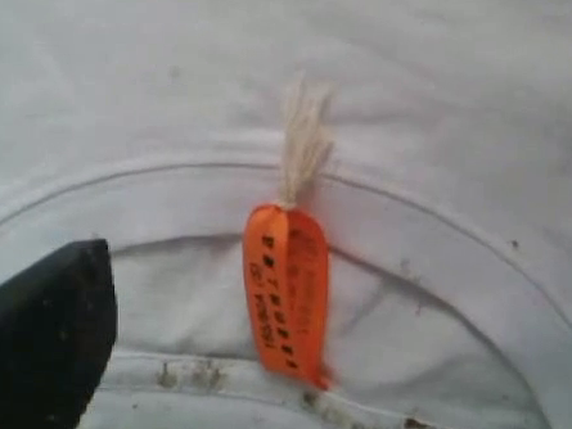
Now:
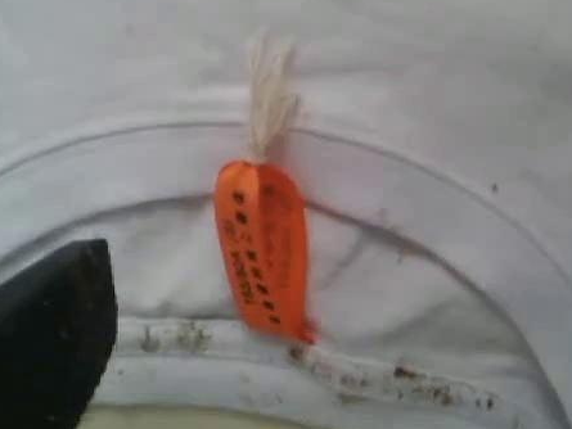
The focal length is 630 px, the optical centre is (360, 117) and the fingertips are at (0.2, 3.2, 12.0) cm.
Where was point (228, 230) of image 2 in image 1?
[254, 273]
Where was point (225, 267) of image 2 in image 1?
[248, 309]
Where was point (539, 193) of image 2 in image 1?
[558, 252]
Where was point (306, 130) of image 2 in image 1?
[336, 176]
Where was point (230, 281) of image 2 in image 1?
[252, 323]
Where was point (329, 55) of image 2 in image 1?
[364, 104]
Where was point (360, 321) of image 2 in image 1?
[375, 371]
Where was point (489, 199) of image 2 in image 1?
[509, 255]
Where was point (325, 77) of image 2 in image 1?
[359, 126]
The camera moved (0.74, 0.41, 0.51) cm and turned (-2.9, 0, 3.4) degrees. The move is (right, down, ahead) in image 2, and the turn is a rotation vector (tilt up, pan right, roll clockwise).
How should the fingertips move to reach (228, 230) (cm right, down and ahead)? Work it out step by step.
Match in image 1: (254, 273)
Lens distortion: small
With the camera's turn undone = (254, 273) rotated by (2.9, 0, -3.4) degrees = (264, 245)
Disparity in x = 264 - 228 = 36 px
Pixels from centre = 264 - 360 = -96 px
Depth = (focal length * move right - pixels from centre * move ahead) / disparity = (630 * 0.74 - (-96) * 0.51) / 36 = (466.2 - (-48.96)) / 36 = 515.16 / 36 = 14.3 cm
Right of the camera = (x - centre x) * depth / focal length = (228 - 360) * 14.3 / 630 = -3.0 cm
Down from the camera = (y - centre y) * depth / focal length = (230 - 117) * 14.3 / 630 = 2.6 cm
Offset = (right, down, depth) - fingertips = (-3.0, 2.6, 14.3) - (0.2, 3.2, 12.0) = (-3.2, -0.6, 2.3) cm
Would the fingertips close on that exact spot? no
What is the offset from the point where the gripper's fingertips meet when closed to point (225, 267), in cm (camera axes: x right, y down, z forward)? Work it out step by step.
Match in image 1: (248, 309)
Lens distortion: small
With the camera's turn undone = (248, 309) rotated by (2.9, 0, -3.4) degrees = (260, 281)
Disparity in x = 260 - 225 = 35 px
Pixels from centre = 260 - 360 = -100 px
Depth = (focal length * move right - pixels from centre * move ahead) / disparity = (630 * 0.74 - (-100) * 0.51) / 35 = (466.2 - (-51)) / 35 = 517.2 / 35 = 14.8 cm
Right of the camera = (x - centre x) * depth / focal length = (225 - 360) * 14.8 / 630 = -3.2 cm
Down from the camera = (y - centre y) * depth / focal length = (267 - 117) * 14.8 / 630 = 3.5 cm
Offset = (right, down, depth) - fingertips = (-3.2, 3.5, 14.8) - (0.2, 3.2, 12.0) = (-3.4, 0.3, 2.8) cm
Would the fingertips close on that exact spot? no
